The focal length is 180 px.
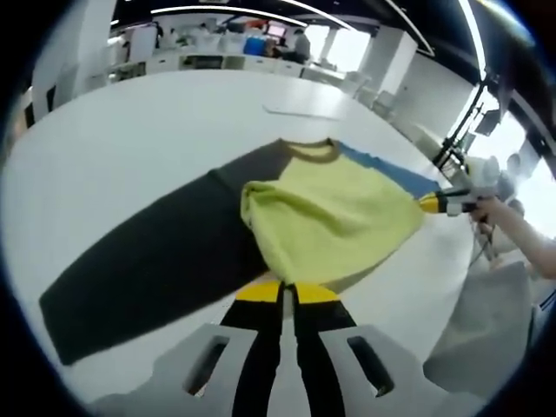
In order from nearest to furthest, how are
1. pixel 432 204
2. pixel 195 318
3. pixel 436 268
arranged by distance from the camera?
pixel 195 318
pixel 436 268
pixel 432 204

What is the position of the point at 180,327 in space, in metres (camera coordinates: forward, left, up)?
(0.107, 0.087, -0.102)

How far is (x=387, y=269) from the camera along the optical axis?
20.1cm

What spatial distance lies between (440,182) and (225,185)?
28.78 inches

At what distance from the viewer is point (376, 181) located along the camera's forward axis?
0.304 meters

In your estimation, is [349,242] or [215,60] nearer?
[349,242]

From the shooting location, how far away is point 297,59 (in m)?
1.970

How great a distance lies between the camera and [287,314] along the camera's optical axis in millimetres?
140

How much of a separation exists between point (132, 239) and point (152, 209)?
0.043m

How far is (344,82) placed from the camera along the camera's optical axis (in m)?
2.019

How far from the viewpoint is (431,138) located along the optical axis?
59.97 inches

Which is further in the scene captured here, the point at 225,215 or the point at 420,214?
the point at 420,214

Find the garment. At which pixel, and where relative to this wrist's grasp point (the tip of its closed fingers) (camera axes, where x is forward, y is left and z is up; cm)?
(330,217), offset (8.0, -5.3, 3.5)

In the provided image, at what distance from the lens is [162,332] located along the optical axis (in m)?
0.098

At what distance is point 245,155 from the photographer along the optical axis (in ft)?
0.889

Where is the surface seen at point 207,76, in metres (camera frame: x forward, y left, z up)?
(0.583, 0.328, 0.534)

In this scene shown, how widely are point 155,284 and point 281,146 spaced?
0.907 ft

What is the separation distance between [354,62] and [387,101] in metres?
2.007

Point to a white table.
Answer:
(130, 148)
